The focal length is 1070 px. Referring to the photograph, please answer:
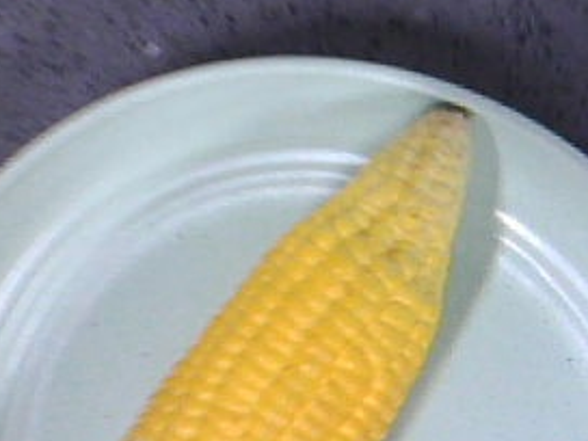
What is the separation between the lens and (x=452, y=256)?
222mm

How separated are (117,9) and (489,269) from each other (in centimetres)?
10.7

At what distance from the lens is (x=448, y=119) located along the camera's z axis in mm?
212

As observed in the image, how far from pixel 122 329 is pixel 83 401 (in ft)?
0.06

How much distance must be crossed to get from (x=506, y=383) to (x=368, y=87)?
6.8cm

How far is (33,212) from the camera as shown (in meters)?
0.24

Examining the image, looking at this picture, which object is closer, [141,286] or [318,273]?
[318,273]

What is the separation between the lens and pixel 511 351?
0.737 feet

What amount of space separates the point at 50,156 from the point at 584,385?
12.4 centimetres

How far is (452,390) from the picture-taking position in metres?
0.23

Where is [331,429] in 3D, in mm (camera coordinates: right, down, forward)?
(7, 40, 204)

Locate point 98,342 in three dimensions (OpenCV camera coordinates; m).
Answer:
(-0.045, 0.029, 0.247)

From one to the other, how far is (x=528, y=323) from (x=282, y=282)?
0.179 ft

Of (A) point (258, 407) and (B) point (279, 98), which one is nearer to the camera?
(A) point (258, 407)

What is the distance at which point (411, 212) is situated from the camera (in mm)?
207

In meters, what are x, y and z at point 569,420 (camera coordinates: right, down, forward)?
(0.057, 0.041, 0.220)

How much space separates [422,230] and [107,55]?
0.312ft

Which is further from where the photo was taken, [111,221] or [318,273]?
[111,221]

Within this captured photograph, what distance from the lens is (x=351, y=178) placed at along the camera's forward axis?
23.1cm

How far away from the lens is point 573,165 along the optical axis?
210mm

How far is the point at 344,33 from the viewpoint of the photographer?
9.70 inches
